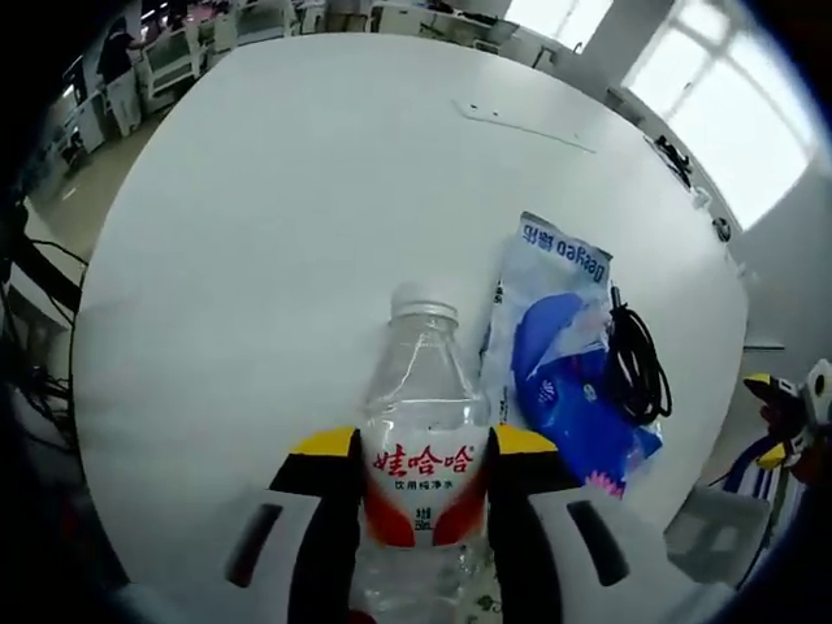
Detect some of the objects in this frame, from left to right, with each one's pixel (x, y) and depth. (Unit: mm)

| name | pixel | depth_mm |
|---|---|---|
| blue plastic packet | [544, 358] | 147 |
| coiled black cable | [637, 382] | 160 |

